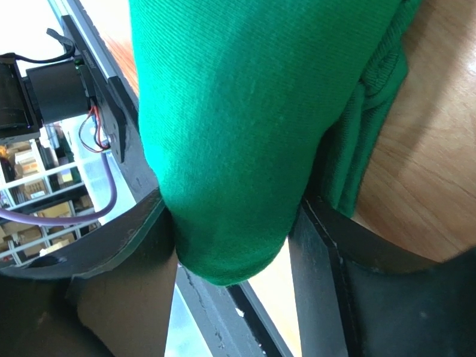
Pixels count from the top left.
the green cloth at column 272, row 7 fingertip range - 82 millimeters.
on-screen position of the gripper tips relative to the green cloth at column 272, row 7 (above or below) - Below.
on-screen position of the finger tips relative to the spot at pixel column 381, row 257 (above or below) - Above.
